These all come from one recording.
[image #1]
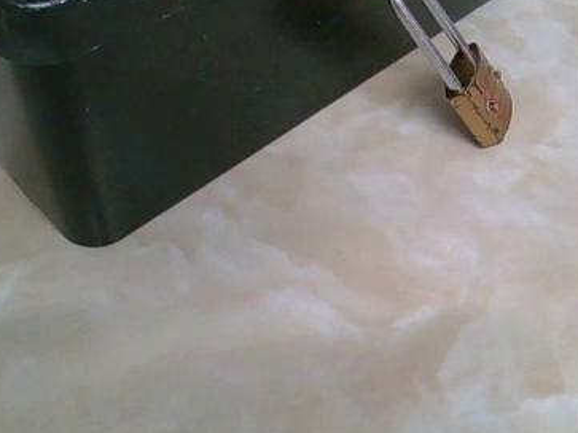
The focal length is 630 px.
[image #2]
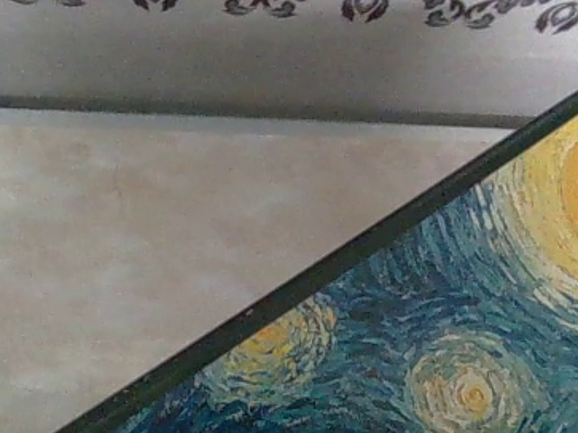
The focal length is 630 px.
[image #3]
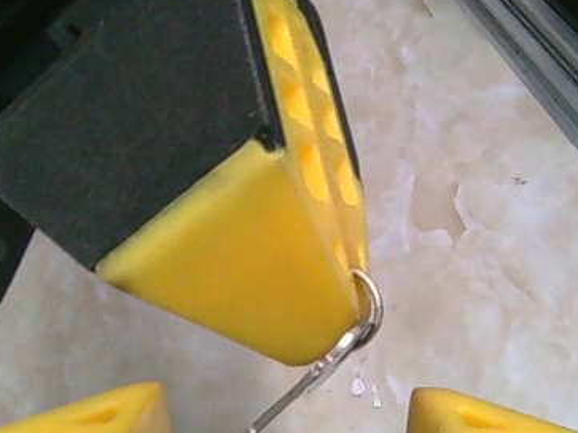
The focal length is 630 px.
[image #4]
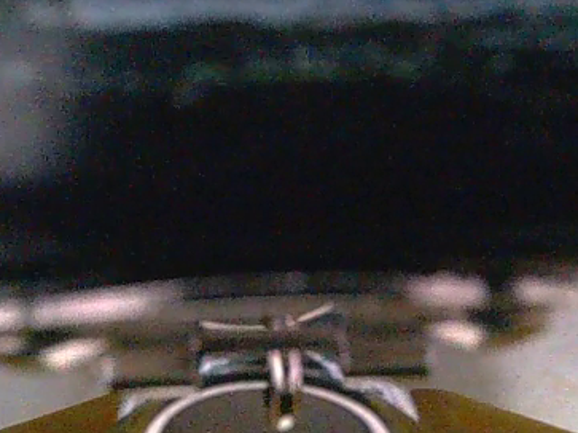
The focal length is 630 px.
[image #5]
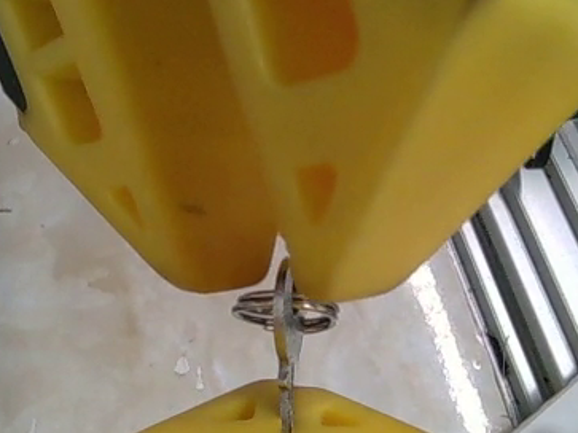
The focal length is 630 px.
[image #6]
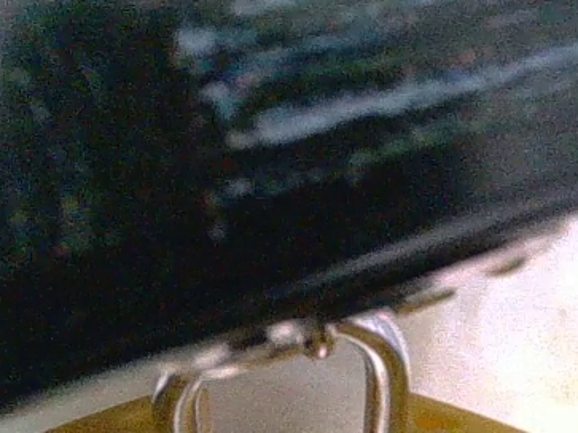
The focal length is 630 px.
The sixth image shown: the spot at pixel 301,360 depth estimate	4.5 in
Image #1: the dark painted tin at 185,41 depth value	6.4 in
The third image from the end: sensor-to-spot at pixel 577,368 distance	4.0 in
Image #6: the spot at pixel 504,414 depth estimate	4.8 in
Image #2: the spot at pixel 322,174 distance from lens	8.1 in
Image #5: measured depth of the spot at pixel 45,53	3.1 in
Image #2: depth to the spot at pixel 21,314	7.2 in
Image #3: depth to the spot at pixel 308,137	3.8 in
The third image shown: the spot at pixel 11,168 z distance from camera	3.9 in
